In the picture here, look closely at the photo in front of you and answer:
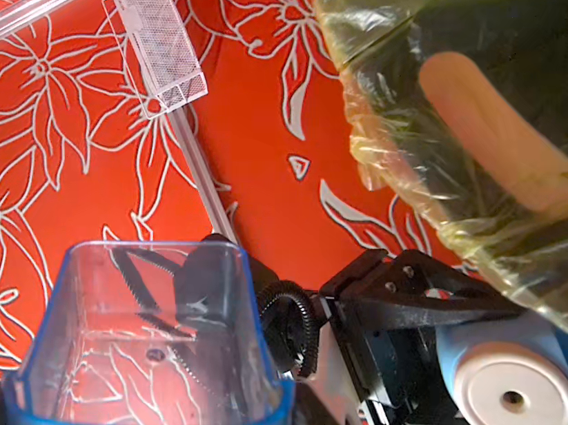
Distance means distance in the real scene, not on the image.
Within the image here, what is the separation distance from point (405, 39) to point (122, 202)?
67.9 cm

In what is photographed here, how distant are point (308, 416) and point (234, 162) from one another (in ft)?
2.57

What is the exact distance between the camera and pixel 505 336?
11.03 inches

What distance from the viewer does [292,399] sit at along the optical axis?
97mm

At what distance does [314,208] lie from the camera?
2.872 ft

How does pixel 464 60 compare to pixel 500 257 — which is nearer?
pixel 500 257

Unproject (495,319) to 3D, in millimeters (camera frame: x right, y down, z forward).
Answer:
(102, 48, 288)

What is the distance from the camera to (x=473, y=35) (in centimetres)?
22.2

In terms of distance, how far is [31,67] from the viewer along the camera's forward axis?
76.1 cm

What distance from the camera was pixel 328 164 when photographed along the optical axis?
87.8cm

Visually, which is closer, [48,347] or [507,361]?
[48,347]

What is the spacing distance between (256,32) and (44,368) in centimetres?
84.6

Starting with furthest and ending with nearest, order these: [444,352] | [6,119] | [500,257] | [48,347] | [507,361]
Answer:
[6,119]
[444,352]
[507,361]
[500,257]
[48,347]

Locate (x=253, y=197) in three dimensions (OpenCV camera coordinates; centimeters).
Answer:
(-6.0, -2.8, 86.5)

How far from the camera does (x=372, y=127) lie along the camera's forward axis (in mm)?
217

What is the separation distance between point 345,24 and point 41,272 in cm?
75.4

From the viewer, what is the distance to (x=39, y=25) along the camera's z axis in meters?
0.76

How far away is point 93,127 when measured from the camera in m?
0.79

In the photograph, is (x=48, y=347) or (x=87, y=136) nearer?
(x=48, y=347)

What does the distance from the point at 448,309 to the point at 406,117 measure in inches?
4.79

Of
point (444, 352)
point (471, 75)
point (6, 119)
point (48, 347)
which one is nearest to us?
point (48, 347)

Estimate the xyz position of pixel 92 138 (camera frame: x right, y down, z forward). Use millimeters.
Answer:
(-347, -125, 790)

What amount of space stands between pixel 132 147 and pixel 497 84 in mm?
693
